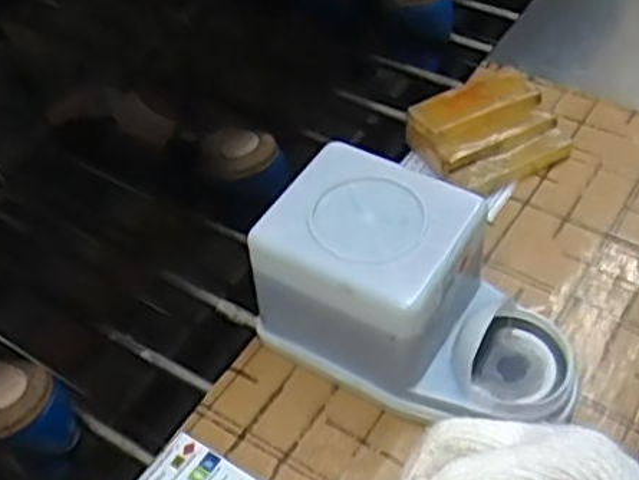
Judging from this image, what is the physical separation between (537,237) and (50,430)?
0.355 meters

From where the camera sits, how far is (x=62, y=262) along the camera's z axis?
107.2 centimetres

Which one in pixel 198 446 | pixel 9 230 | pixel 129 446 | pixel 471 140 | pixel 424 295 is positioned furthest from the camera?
pixel 9 230

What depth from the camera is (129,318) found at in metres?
1.069

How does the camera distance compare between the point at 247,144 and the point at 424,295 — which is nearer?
the point at 424,295

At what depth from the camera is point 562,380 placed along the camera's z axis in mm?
470

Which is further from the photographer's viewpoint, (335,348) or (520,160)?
(520,160)

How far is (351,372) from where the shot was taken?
0.492 m

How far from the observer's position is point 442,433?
0.288 meters

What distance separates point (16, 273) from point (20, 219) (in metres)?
0.076

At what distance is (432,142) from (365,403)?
21.6 cm

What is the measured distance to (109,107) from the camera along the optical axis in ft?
2.223

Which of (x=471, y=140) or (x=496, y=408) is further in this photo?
(x=471, y=140)

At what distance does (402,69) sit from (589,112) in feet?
0.682

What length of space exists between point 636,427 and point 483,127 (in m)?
0.242

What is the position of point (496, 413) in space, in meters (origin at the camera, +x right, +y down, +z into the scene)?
(0.099, 0.097, 0.459)

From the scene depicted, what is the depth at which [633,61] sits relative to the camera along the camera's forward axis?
0.701 m

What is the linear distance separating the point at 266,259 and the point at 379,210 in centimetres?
7.0

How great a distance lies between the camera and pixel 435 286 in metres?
0.428

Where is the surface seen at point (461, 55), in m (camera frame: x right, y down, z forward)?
(0.142, -0.185, 0.814)

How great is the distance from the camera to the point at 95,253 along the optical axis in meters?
1.056

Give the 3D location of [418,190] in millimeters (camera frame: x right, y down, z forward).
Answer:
(57, -29, 469)

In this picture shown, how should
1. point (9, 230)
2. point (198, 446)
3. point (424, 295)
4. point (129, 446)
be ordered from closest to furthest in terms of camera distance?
point (424, 295)
point (198, 446)
point (129, 446)
point (9, 230)
